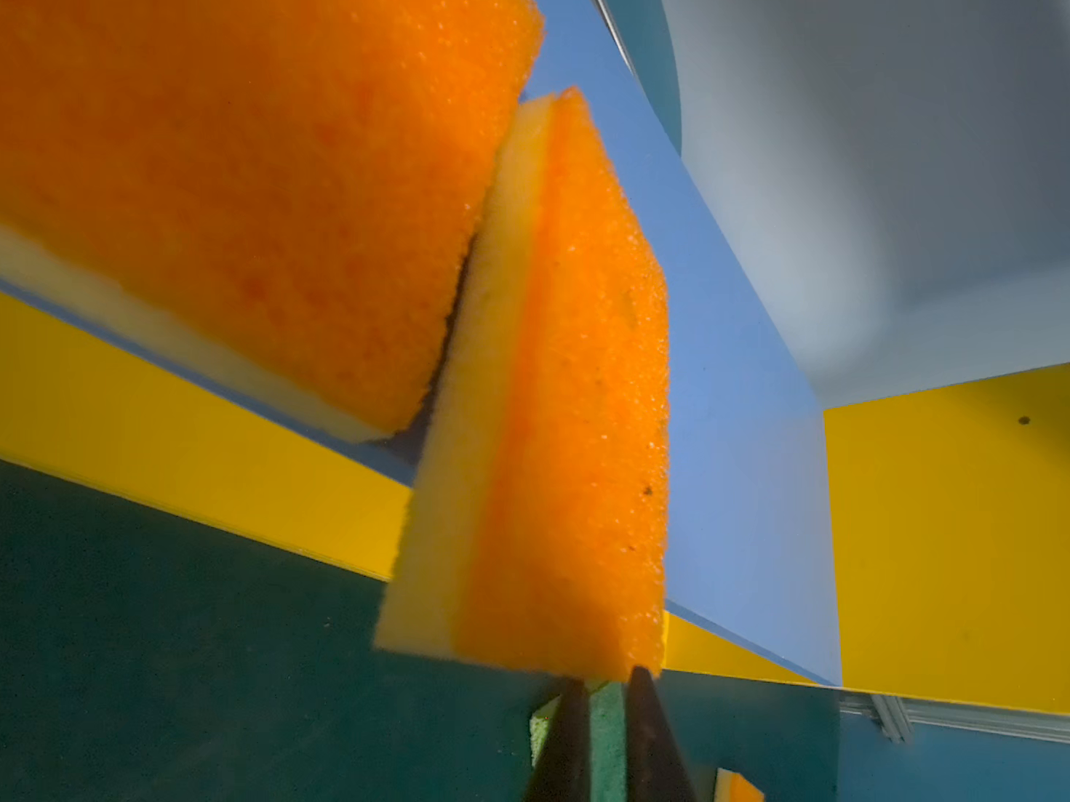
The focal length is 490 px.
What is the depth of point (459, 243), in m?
0.092
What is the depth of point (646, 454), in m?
0.116
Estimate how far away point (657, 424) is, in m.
0.124
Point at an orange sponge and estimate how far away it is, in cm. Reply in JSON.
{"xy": [533, 542], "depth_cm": 7.7}
